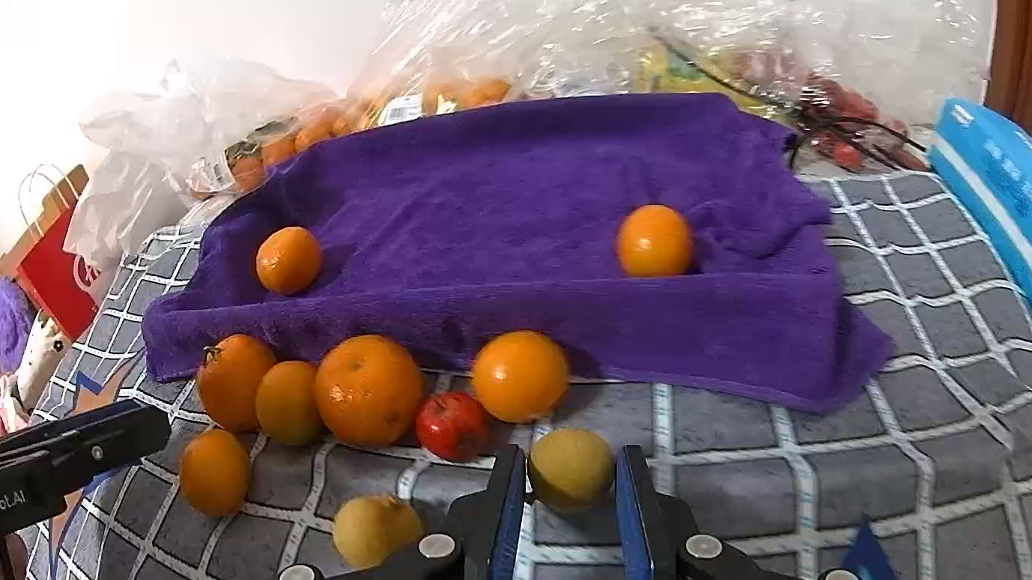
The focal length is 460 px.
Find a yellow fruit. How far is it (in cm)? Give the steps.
Location: (571, 470)
Edges: (571, 428), (571, 510)
Apparent size = 510 - 428 = 82 px
Actual size ≈ 2.2 cm
Depth = focal length × actual size / apparent size = 460 × 2.2 / 82 = 12.3 cm
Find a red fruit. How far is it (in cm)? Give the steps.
Location: (453, 425)
Edges: (425, 402), (479, 451)
Apparent size = √((479 - 425)² + (451 - 402)²) = 73 px
Actual size ≈ 2.5 cm
Depth = focal length × actual size / apparent size = 460 × 2.5 / 73 = 15.8 cm
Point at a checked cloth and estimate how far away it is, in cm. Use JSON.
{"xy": [899, 477], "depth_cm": 11.2}
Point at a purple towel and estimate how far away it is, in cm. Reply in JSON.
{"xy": [524, 193], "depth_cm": 26.8}
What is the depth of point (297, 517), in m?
0.142
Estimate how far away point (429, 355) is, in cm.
17.6
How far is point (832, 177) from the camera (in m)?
0.263
